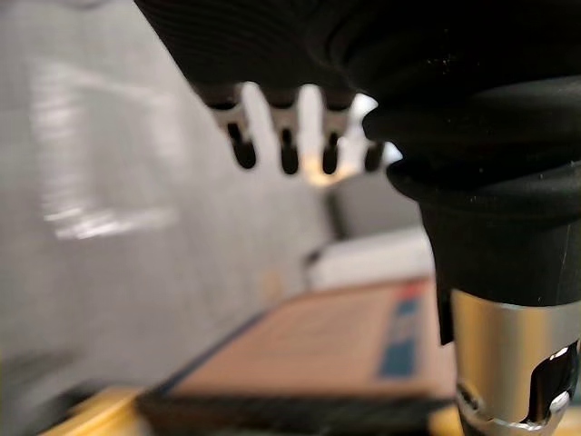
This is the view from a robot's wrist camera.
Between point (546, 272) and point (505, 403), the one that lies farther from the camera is point (505, 403).
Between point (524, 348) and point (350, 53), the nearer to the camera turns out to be point (350, 53).
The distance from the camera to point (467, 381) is 0.109 metres.
